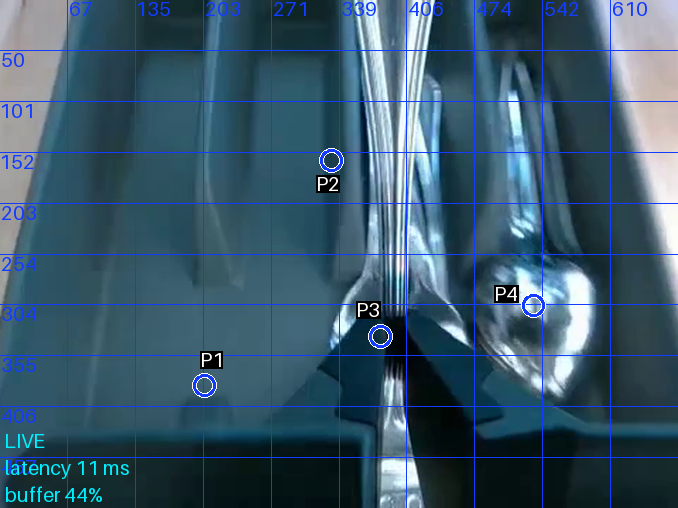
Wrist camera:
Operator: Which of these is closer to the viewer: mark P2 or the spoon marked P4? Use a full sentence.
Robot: Between mark P2 and the spoon marked P4, the lens is nearest to the spoon marked P4.
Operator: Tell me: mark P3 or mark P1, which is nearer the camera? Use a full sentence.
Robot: Of mark P3 and mark P1, the camera is closer to mark P3.
